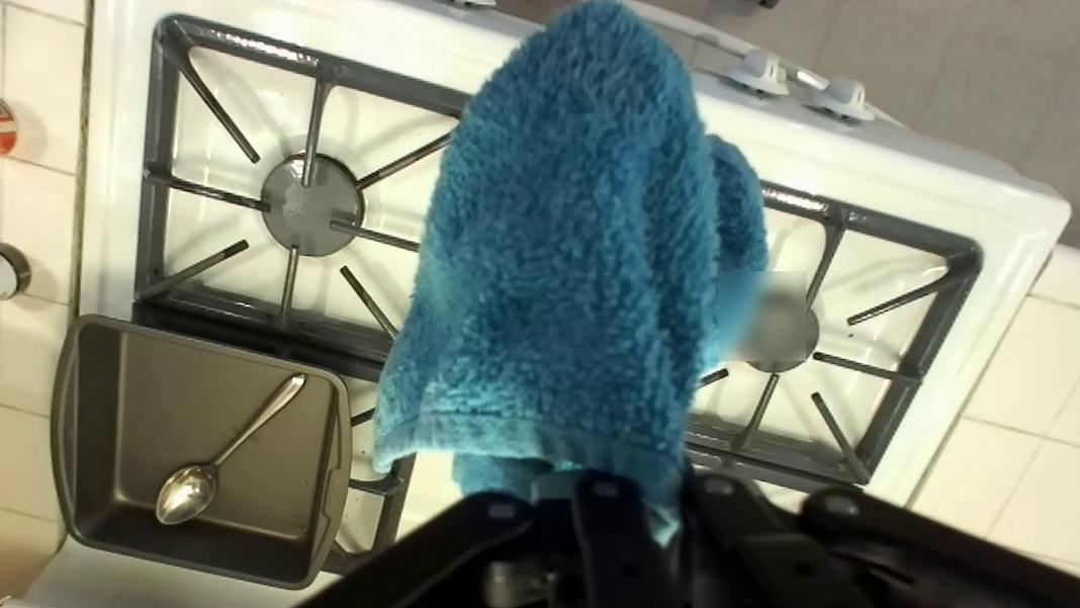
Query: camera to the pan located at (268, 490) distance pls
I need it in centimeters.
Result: 67.3 cm
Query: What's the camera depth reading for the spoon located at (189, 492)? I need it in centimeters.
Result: 65.8 cm
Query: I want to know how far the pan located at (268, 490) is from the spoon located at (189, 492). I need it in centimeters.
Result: 6.7 cm
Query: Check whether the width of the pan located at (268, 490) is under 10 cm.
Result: no
